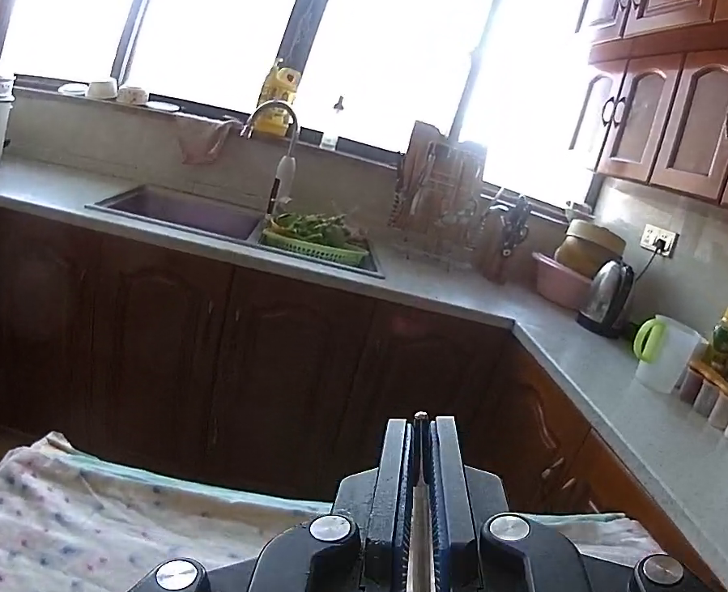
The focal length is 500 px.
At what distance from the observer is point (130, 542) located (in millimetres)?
380

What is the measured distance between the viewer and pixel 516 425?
3.630ft

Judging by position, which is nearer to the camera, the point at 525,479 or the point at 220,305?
the point at 525,479

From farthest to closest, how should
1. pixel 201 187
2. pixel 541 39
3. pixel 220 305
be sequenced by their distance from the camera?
pixel 541 39, pixel 201 187, pixel 220 305

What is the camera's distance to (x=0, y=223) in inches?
41.39

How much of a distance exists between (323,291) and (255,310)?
17.2 centimetres

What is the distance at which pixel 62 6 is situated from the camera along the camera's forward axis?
1.506 m

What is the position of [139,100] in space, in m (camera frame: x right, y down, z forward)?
(-0.820, -0.696, 1.577)

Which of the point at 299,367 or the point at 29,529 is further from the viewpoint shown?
the point at 299,367

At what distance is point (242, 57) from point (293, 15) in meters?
0.245

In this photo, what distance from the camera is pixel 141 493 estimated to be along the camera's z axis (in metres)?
0.436

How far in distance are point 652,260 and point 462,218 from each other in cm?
67.8

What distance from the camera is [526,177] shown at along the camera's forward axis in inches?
74.13

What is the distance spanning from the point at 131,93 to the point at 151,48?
0.772ft

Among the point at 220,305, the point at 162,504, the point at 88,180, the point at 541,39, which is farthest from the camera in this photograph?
the point at 541,39

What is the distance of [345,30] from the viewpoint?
1.677 meters

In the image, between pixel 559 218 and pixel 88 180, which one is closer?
pixel 88 180

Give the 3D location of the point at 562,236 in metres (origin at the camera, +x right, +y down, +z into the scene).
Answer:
(0.729, -0.222, 1.739)

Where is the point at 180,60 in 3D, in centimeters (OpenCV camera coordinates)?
(-71.7, -88.9, 166.5)

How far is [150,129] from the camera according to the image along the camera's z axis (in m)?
1.541

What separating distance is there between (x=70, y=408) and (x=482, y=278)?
4.416 feet

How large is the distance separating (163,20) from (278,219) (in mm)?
1043

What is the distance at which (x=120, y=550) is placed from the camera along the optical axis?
0.367m
